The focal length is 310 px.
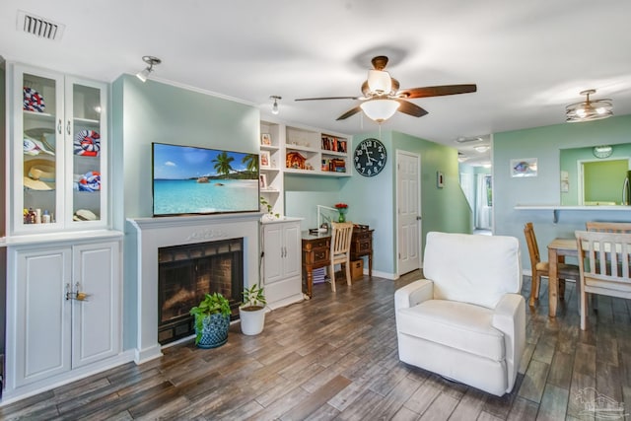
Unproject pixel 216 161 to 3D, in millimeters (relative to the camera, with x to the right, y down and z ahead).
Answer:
(-960, -477, 3004)

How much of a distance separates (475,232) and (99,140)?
10.2 meters

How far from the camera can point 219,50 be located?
2217 mm

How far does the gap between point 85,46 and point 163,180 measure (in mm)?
1058

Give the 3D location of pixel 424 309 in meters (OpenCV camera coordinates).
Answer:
(0.80, 0.72, 2.27)

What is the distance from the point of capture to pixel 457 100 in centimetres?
338

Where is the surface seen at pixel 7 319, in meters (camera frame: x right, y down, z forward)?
(-2.03, 0.72, 2.04)

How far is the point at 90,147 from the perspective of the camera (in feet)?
8.51

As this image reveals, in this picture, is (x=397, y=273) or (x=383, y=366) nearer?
(x=383, y=366)

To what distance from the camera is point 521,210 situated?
16.4 feet

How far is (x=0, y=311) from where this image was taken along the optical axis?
2.33 meters

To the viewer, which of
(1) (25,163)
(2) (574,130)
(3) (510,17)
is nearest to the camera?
(3) (510,17)

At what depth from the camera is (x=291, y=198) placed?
15.1ft

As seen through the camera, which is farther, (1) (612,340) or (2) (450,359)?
(1) (612,340)

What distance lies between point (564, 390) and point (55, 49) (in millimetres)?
4101

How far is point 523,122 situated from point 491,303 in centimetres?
333

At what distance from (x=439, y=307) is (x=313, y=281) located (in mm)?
2342

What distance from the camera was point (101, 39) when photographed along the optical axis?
2035 millimetres

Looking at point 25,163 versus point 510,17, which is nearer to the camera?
point 510,17

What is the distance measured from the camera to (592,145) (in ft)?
14.3

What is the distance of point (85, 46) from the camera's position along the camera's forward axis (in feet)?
6.95

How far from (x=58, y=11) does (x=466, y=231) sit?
25.8 feet

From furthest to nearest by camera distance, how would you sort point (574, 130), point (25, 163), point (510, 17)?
point (574, 130) → point (25, 163) → point (510, 17)
